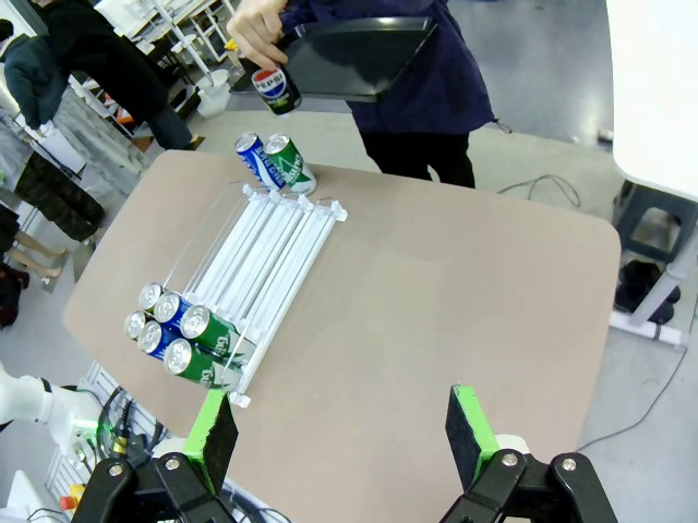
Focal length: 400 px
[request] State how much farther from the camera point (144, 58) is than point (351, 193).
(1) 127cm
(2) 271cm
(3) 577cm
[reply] (1) 127cm
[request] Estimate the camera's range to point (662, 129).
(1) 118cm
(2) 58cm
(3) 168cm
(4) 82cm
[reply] (2) 58cm
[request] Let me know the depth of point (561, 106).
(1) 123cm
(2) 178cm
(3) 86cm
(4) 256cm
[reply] (2) 178cm
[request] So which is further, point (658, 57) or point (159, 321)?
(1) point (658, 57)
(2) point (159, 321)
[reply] (1) point (658, 57)
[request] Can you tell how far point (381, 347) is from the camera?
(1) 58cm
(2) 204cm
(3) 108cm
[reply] (1) 58cm
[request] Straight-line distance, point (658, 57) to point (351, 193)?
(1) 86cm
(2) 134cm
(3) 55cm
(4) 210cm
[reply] (1) 86cm
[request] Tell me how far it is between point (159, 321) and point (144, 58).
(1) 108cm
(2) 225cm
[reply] (2) 225cm
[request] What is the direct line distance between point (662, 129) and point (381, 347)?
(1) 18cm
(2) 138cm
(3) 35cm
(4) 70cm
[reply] (4) 70cm
